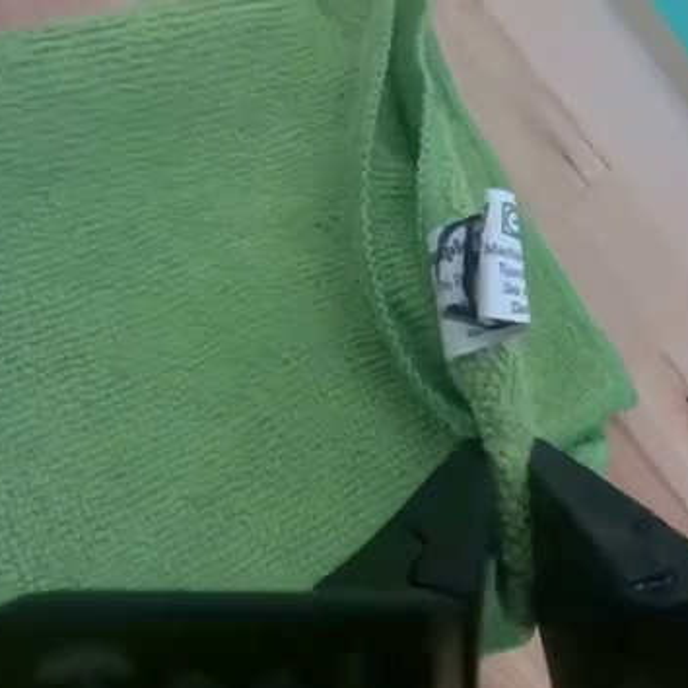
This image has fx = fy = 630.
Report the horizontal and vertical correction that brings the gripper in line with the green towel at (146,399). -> Translate 7.2 centimetres left and 0.0 centimetres up.
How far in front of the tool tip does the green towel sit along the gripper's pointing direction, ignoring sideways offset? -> 2.4 centimetres in the pointing direction.
